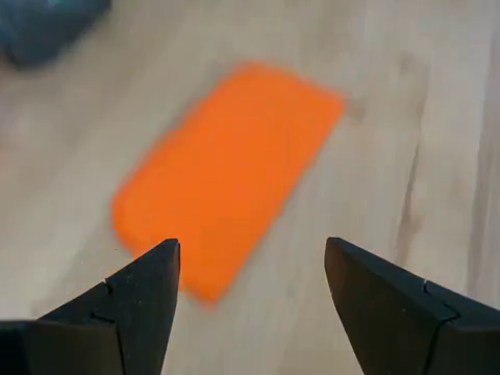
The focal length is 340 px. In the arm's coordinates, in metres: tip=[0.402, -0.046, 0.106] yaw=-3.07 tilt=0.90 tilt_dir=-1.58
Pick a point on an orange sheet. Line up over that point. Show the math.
Orange sheet: pixel (208, 189)
Where the gripper would land: (219, 316)
Gap right in the image ≈ -0.008 m
Gap up in the image ≈ 0.085 m
Image right, in the arm's axes = (cos(yaw), sin(yaw)) = (cos(-3.07), sin(-3.07)) = (-0.997, -0.072)
Image up, in the arm's axes = (-sin(yaw), cos(yaw)) = (0.072, -0.997)
Move = gap right × image right + gap up × image up = -0.008 × (-0.997, -0.072) + 0.085 × (0.072, -0.997) = (0.014, -0.084) m
Goal = tip + move = (0.402, -0.046) + (0.014, -0.084) = (0.416, -0.130) m
Distance to move = √(0.014² + (-0.084)²) = 0.085 m
Lined up already (within 0.02 m)? 0.085 ≥ 0.02, so no
